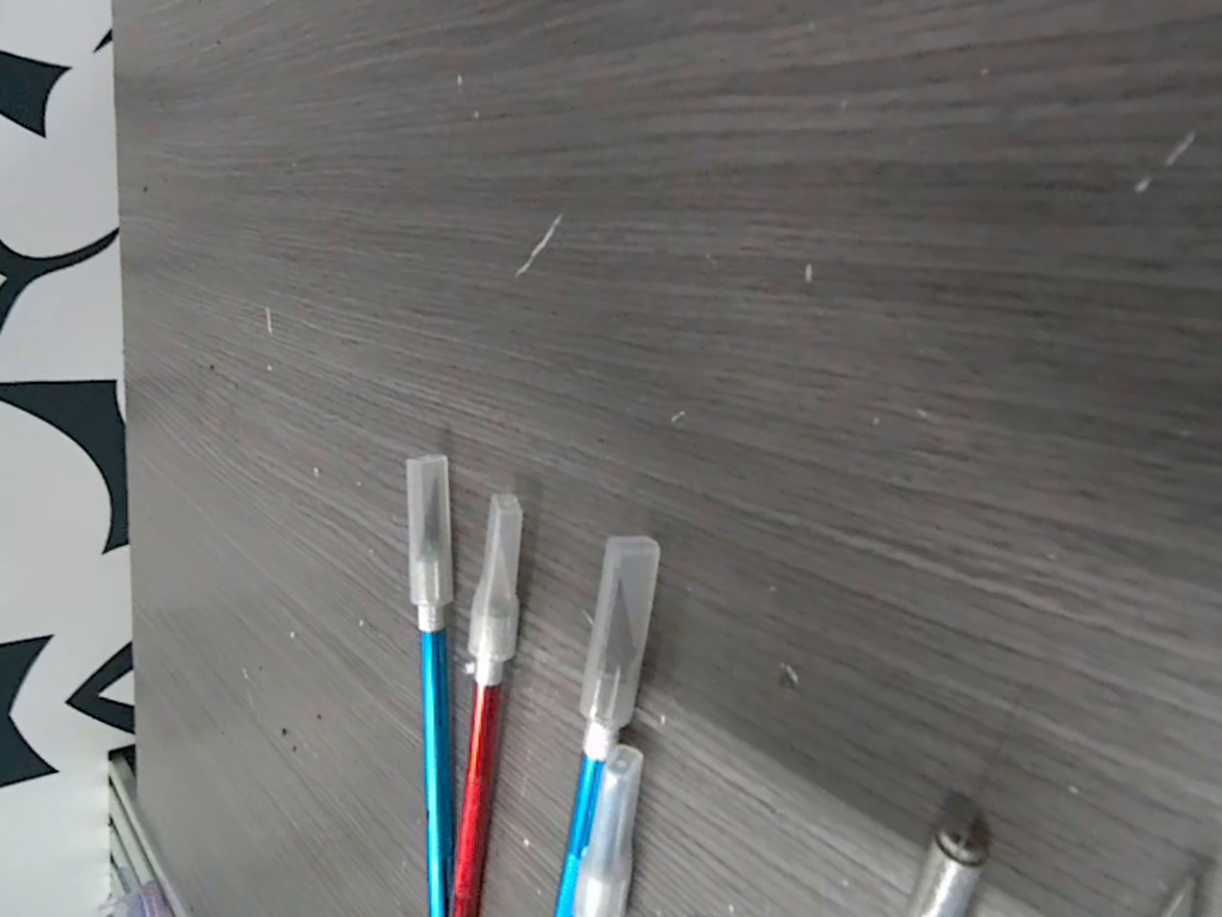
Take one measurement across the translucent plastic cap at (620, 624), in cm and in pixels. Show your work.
Real size ~ 4.1 cm
Edge pixels: (603, 725), (636, 536)
Size in the image = sqrt((636 - 603)**2 + (725 - 536)**2) = 192 px
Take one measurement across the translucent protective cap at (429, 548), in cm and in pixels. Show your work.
Real size ~ 4.8 cm
Edge pixels: (427, 455), (432, 628)
Size in the image = sqrt((432 - 427)**2 + (628 - 455)**2) = 173 px
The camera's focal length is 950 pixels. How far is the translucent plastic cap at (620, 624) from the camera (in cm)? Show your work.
Distance = focal length * real size / size in the image = 950 * 4.1 / 192 = 20.3 cm
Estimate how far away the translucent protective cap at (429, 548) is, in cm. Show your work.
Distance = focal length * real size / size in the image = 950 * 4.8 / 173 = 26.4 cm
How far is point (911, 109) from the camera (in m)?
0.154
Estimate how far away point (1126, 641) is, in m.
0.135
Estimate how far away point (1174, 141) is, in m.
0.124
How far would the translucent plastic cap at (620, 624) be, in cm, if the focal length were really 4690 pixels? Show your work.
Distance = focal length * real size / size in the image = 4690 * 4.1 / 192 = 100.2 cm
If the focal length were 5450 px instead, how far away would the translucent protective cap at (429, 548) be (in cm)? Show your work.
Distance = focal length * real size / size in the image = 5450 * 4.8 / 173 = 151.2 cm
